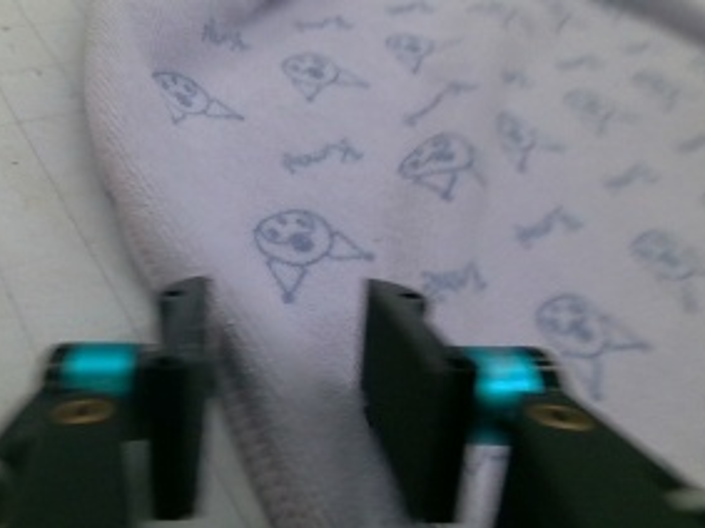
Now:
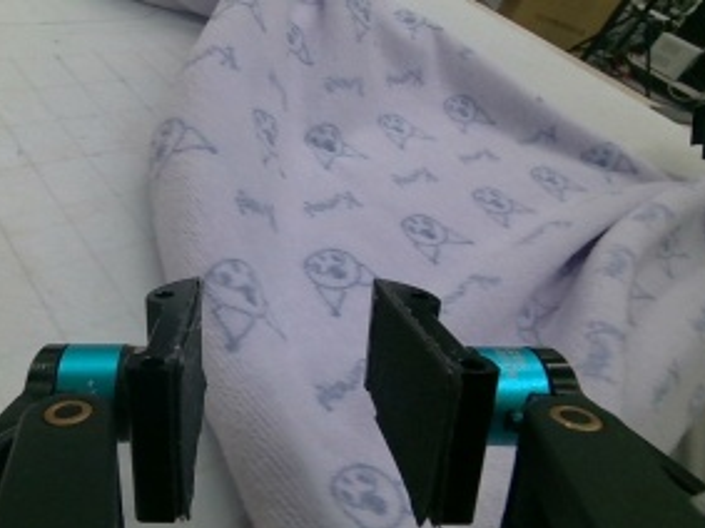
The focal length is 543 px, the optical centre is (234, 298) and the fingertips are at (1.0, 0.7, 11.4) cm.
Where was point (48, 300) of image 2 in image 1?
[112, 276]
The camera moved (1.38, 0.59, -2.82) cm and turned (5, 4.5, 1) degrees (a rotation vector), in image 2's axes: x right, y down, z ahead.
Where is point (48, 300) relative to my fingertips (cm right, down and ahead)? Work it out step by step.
Match in image 1: (112, 276)
Lens distortion: small
Corrected for the turn = (112, 276) rotated by (-5, -4.5, -1) degrees = (66, 326)
Shift in y = 326 - 300 = 26 px
Pixels from centre = 326 - 298 = 28 px
Depth = (focal length * move down - pixels from centre * move ahead) / shift = (543 * 0.59 - 28 * (-2.82)) / 26 = (320.37 - (-78.96)) / 26 = 399.33 / 26 = 15.4 cm
Right of the camera = (x - centre x) * depth / focal length = (48 - 234) * 15.4 / 543 = -5.3 cm
Down from the camera = (y - centre y) * depth / focal length = (300 - 298) * 15.4 / 543 = 0.1 cm
From the fingertips = (right, down, depth) - fingertips = (-5.3, 0.1, 15.4) - (1.0, 0.7, 11.4) = (-6.3, -0.6, 4.0) cm
Is that point where the fingertips would close? no
